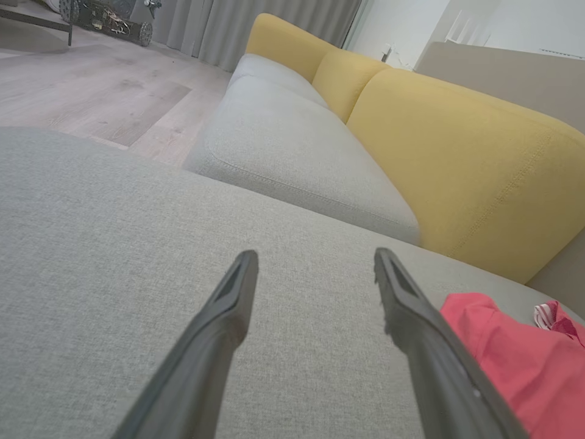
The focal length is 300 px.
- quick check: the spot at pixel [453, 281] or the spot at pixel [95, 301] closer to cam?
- the spot at pixel [95, 301]
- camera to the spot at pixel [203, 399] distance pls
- 5.7 centimeters
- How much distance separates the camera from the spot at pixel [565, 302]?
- 66.3 centimeters
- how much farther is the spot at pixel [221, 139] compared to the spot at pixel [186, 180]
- 24.0 centimeters
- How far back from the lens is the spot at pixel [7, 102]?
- 107.9 centimeters
